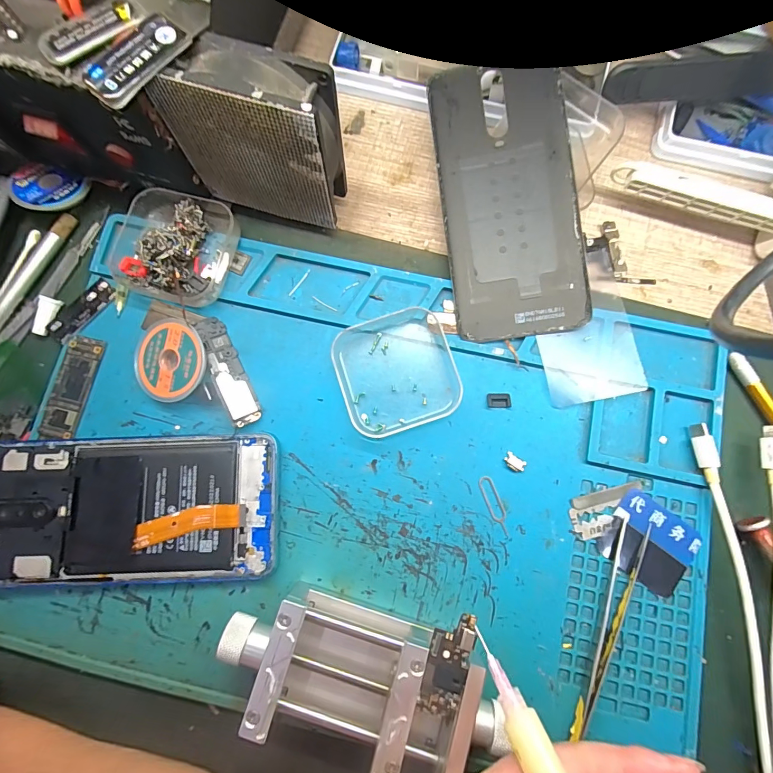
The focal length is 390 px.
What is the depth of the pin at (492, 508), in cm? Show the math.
Opposite edges: (482, 476), (507, 536)
Actual size: about 3.5 cm
Apparent size = sqrt((507 - 482)^2 + (536 - 476)^2) = 65 px
Depth = focal length * actual size / apparent size = 390 * 3.5 / 65 = 21.0 cm
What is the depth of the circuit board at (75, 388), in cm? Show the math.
Opposite edges: (88, 337), (51, 439)
Actual size: about 6.2 cm
Apparent size = sqrt((88 - 51)^2 + (439 - 337)^2) = 109 px
Depth = focal length * actual size / apparent size = 390 * 6.2 / 109 = 22.2 cm
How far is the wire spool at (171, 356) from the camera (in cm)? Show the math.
Opposite edges: (169, 318), (169, 403)
Actual size: about 4.7 cm
Apparent size = 403 - 318 = 85 px
Depth = focal length * actual size / apparent size = 390 * 4.7 / 85 = 21.6 cm
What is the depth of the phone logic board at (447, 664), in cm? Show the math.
Opposite edges: (463, 614), (442, 714)
Actual size: about 4.6 cm
Apparent size = sqrt((463 - 442)^2 + (714 - 614)^2) = 102 px
Depth = focal length * actual size / apparent size = 390 * 4.6 / 102 = 17.6 cm
